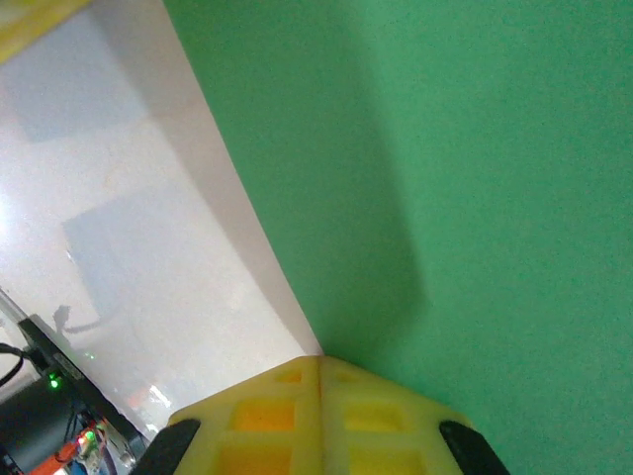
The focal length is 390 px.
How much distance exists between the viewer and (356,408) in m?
0.07

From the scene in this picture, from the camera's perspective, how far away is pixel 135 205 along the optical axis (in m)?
0.11

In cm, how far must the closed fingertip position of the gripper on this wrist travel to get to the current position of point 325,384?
1.9

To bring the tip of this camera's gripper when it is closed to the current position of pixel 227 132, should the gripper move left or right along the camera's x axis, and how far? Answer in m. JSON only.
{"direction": "left", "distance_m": 0.018}

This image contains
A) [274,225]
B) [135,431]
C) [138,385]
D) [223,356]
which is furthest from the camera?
[135,431]

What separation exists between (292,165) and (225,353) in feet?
0.25

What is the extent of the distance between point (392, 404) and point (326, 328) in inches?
0.81

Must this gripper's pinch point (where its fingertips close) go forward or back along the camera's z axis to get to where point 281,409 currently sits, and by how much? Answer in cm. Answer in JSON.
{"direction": "back", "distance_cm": 2.2}

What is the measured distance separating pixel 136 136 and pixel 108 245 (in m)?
0.06

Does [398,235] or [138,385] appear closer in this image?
[398,235]

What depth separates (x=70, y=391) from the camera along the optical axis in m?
0.33

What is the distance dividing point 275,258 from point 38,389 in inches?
14.06

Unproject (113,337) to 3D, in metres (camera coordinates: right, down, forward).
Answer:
(-0.106, 0.053, 0.204)

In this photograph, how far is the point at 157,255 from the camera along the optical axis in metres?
0.12

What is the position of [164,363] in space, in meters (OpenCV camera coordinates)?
(-0.065, 0.055, 0.168)

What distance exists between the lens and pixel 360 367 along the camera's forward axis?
8.4 centimetres

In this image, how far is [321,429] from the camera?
61 millimetres

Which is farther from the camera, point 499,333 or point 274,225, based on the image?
point 274,225

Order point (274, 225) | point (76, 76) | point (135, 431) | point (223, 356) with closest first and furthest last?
point (274, 225) < point (76, 76) < point (223, 356) < point (135, 431)

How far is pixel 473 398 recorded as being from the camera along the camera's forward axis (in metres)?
0.07

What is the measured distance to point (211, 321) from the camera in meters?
0.12

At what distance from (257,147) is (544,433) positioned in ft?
0.22

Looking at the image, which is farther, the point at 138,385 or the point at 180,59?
the point at 138,385

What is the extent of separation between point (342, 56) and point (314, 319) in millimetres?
53

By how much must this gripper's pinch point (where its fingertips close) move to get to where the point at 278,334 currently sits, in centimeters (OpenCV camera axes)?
(-1.0, -0.9, 0.3)

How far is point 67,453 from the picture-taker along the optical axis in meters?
0.34

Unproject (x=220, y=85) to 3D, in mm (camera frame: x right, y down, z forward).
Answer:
(-17, -27, 70)
